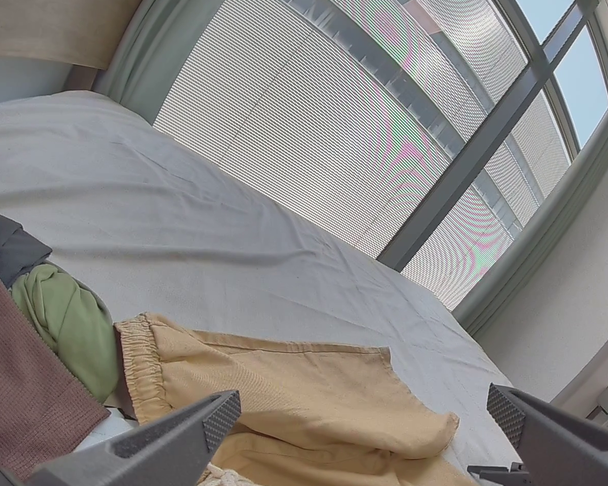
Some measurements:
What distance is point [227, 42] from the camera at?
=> 90.1 centimetres
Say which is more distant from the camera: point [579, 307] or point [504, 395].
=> point [579, 307]
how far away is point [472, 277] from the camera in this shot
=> 163.3 centimetres
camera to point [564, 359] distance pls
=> 116.4 centimetres
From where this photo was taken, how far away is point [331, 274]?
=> 74.4 centimetres
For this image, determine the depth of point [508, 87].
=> 116.3 centimetres
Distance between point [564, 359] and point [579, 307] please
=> 39.7 centimetres
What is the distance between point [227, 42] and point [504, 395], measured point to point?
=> 123.6 centimetres
